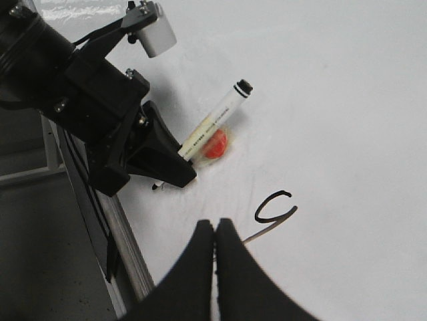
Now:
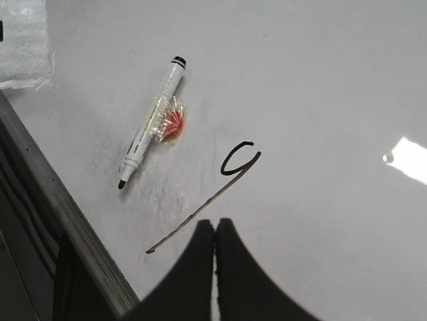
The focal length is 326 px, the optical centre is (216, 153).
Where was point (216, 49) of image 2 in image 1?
[270, 72]
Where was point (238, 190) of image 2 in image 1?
[268, 242]
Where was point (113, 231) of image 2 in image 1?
[151, 249]
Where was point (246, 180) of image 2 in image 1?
[278, 234]
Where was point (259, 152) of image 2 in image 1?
[296, 207]
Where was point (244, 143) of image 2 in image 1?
[282, 192]
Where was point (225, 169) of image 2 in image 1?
[259, 215]
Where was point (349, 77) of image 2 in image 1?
[411, 144]
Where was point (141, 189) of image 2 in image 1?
[179, 213]
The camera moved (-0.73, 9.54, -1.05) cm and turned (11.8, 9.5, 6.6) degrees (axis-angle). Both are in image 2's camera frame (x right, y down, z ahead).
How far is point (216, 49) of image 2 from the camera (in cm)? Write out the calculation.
Same point in image 1: (270, 72)
Lens distortion: small
With the camera's turn undone = (270, 72) rotated by (-11.8, -9.5, -6.6) degrees = (209, 139)
Parallax in y = 139 - 49 = 90 px
Pixels from centre = 139 - 153 = -14 px
Depth = (focal length * move down - pixels from centre * move ahead) / parallax = (326 * 9.54 - (-14) * (-1.05)) / 90 = (3110.04 - 14.7) / 90 = 3095.34 / 90 = 34.4 cm
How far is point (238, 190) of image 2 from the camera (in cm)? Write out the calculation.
Same point in image 1: (268, 242)
Lens distortion: small
With the camera's turn undone = (268, 242) rotated by (-11.8, -9.5, -6.6) degrees = (230, 313)
Parallax in y = 313 - 190 = 123 px
Pixels from centre = 313 - 153 = 160 px
Depth = (focal length * move down - pixels from centre * move ahead) / parallax = (326 * 9.54 - 160 * (-1.05)) / 123 = (3110.04 - (-168)) / 123 = 3278.04 / 123 = 26.7 cm
